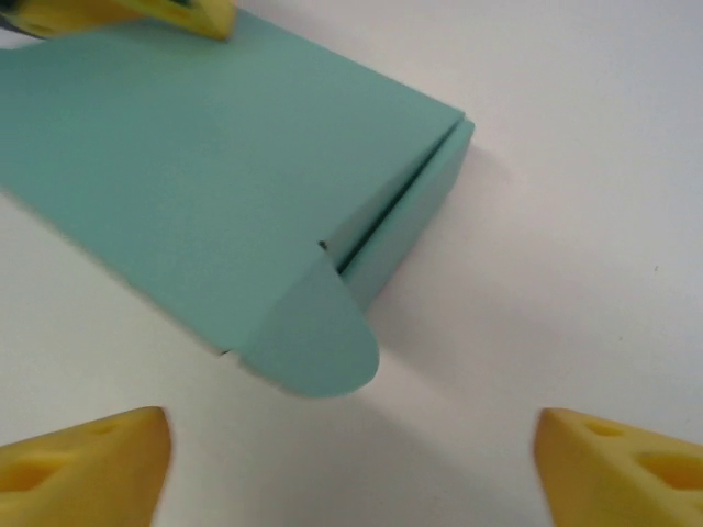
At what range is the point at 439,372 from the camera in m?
0.16

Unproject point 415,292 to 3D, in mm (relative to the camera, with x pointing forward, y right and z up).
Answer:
(179, 26, -12)

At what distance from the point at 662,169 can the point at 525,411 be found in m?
0.15

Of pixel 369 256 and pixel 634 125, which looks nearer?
pixel 369 256

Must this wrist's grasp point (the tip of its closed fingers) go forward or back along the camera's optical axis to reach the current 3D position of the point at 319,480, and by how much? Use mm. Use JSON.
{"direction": "forward", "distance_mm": 49}

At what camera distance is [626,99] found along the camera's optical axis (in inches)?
9.65

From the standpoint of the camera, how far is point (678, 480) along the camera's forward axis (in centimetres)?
7.2

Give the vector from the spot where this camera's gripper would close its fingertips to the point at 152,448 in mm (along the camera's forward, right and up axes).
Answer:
(-10, -41, -1)

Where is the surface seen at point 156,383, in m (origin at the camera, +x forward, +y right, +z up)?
(0.155, -0.071, -0.044)

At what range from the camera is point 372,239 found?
0.14 metres

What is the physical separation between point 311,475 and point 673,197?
215mm

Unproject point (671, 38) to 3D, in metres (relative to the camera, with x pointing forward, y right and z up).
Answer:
(0.275, 0.206, 0.145)

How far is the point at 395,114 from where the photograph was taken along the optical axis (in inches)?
6.30

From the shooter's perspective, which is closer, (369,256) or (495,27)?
(369,256)

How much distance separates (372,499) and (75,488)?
0.337ft

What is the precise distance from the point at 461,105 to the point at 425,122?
88mm

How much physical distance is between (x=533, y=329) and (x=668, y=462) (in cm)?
10.5

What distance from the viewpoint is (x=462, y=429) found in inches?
6.04

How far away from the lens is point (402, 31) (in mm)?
264

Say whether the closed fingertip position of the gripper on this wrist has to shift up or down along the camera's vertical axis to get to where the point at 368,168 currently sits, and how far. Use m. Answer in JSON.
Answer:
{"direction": "up", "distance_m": 0.066}

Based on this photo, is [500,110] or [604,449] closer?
[604,449]

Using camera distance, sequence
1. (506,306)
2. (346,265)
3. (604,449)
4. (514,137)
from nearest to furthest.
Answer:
(604,449) → (346,265) → (506,306) → (514,137)

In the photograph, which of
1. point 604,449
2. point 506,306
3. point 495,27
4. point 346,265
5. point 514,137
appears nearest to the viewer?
point 604,449

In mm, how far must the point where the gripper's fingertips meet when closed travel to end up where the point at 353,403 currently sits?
64

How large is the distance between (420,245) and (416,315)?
0.03 m

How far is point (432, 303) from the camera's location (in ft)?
0.58

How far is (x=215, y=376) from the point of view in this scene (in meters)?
0.16
